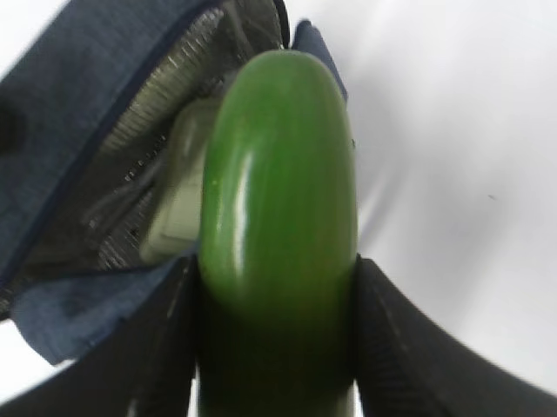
**Question:** In a straight line, how far is the cucumber at x=279, y=232 from the fingertips?
**Answer:** 0.029 m

